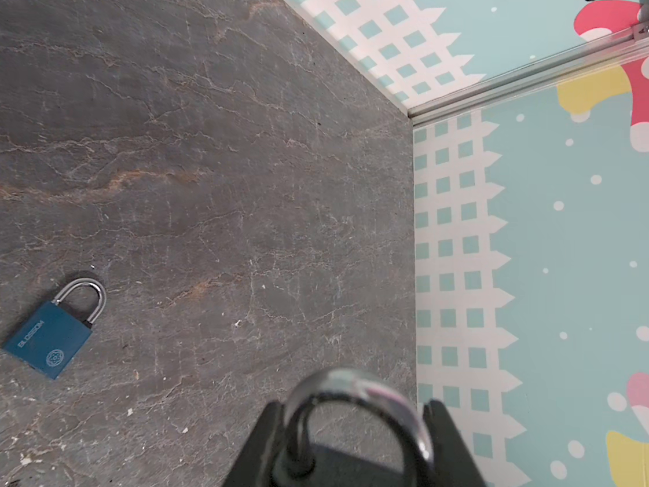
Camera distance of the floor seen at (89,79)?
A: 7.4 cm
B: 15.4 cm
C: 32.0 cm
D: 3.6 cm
C
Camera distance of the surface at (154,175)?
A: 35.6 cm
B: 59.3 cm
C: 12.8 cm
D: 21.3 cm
A
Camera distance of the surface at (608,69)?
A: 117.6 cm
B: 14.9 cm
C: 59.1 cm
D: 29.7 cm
C
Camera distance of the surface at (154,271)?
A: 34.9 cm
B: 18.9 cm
A
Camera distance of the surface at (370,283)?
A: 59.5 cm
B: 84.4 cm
A
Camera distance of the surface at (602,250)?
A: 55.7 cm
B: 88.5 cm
A
